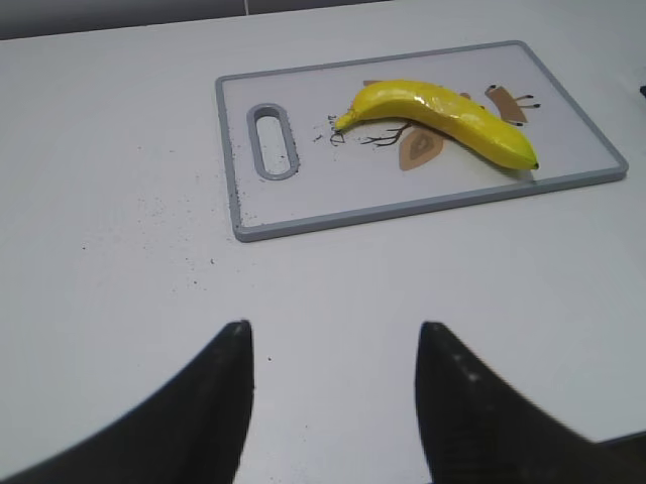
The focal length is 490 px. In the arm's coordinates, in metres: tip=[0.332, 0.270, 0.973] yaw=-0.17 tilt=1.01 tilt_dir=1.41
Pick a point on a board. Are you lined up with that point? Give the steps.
Board: at (405, 206)
Where the gripper would land if it went straight down: below the image
Gap right in the image ≈ 0.062 m
Gap up in the image ≈ 0.228 m
Image right, in the arm's axes = (cos(yaw), sin(yaw)) = (cos(-0.17), sin(-0.17)) = (0.986, -0.169)
Image up, in the arm's axes = (-sin(yaw), cos(yaw)) = (0.169, 0.986)
Move = gap right · image right + gap up · image up = 0.062 · (0.986, -0.169) + 0.228 · (0.169, 0.986) = (0.100, 0.214) m
New position = tip + move = (0.332, 0.270) + (0.100, 0.214) = (0.432, 0.484) m
Length of the move = √(0.100² + 0.214²) = 0.236 m
Lined up (within 0.02 m)? 0.236 ≥ 0.02, so no
